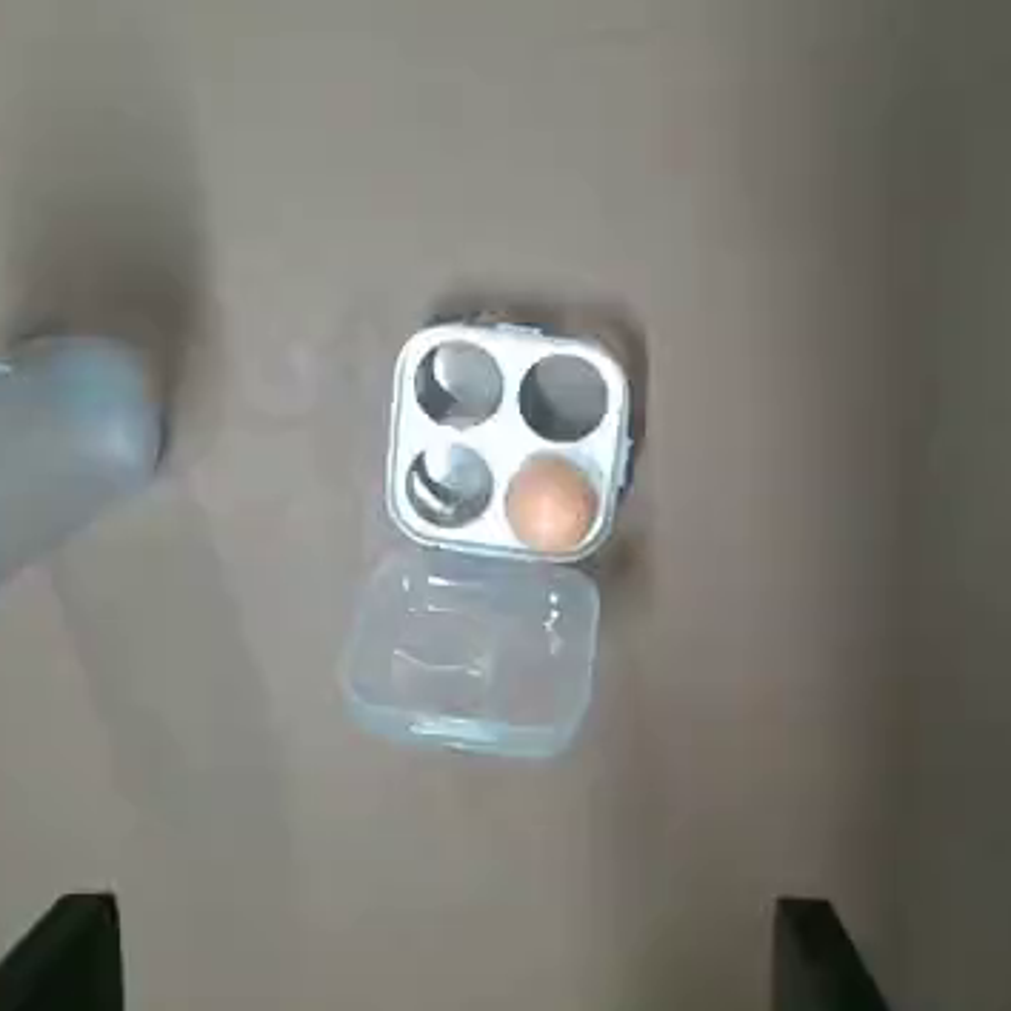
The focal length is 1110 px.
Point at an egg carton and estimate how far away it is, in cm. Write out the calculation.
Pixel: (492, 398)
Edges: (392, 429), (630, 453)
Span in the image = √((630 − 392)² + (453 − 429)²) = 239 px
Actual span ≈ 10.9 cm
Distance from the camera = focal length × actual span / span in the image = 1110 × 10.9 / 239 = 50.6 cm
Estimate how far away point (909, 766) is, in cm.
56.7
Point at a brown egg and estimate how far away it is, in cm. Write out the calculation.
Pixel: (549, 504)
Edges: (530, 547), (572, 462)
Span in the image = √((572 − 530)² + (547 − 462)²) = 95 px
Actual span ≈ 4.2 cm
Distance from the camera = focal length × actual span / span in the image = 1110 × 4.2 / 95 = 49.1 cm
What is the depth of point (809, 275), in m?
0.497
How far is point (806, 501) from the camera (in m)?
0.529
